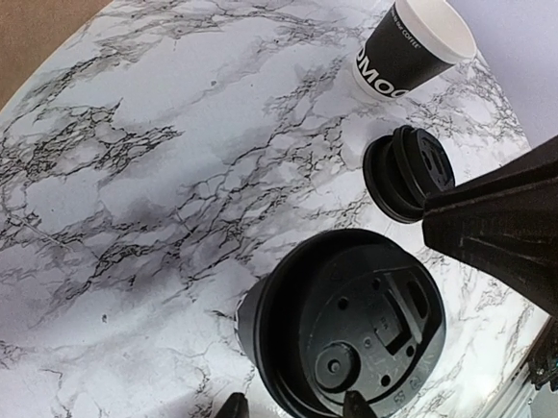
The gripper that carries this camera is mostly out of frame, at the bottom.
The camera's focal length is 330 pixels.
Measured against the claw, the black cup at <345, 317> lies right.
